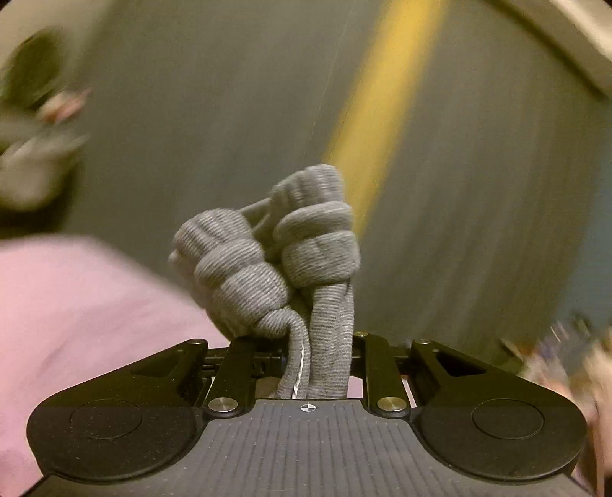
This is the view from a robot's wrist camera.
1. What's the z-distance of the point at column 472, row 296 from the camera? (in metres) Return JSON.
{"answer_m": 1.26}
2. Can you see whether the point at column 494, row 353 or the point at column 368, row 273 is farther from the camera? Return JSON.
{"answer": "point at column 494, row 353"}
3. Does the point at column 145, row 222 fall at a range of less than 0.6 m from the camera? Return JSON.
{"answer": false}
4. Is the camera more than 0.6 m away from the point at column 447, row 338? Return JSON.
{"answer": true}
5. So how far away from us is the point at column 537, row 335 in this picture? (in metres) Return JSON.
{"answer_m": 1.34}
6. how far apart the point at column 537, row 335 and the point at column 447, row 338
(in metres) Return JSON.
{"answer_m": 0.75}
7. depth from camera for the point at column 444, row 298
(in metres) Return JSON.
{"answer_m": 1.25}
